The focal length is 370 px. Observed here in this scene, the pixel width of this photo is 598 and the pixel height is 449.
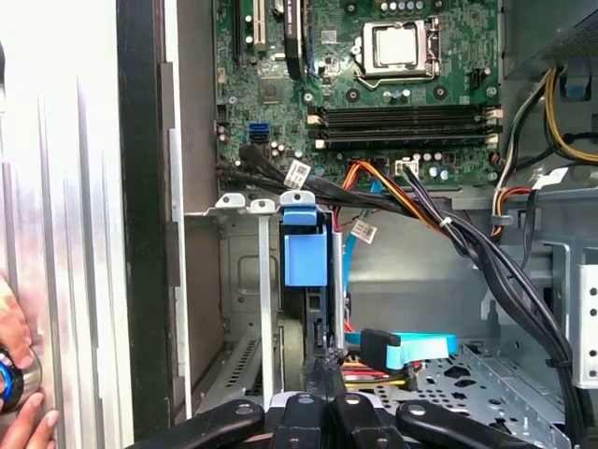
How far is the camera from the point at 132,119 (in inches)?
6.70

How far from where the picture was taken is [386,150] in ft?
1.036

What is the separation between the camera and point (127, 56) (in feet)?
0.555

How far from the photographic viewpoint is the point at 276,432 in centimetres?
9.4

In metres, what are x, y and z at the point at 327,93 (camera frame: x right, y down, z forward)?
(0.025, -0.118, 0.321)

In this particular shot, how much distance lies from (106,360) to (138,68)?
29.8cm

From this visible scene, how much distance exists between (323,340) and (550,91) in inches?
10.74

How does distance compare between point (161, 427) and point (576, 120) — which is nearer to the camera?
point (161, 427)

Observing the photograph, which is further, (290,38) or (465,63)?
(465,63)

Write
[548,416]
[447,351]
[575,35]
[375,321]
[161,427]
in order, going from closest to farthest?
[447,351] → [161,427] → [548,416] → [575,35] → [375,321]

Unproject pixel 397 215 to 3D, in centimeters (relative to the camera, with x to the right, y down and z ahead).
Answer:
(9.0, -1.2, 33.9)

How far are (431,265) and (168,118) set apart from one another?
26.2 cm

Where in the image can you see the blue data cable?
[402, 348]

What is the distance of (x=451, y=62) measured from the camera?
316 mm

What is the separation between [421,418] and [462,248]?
182 mm

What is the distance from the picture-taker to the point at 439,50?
312 millimetres

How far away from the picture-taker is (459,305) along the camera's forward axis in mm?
340

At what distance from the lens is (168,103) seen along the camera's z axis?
17.5 centimetres
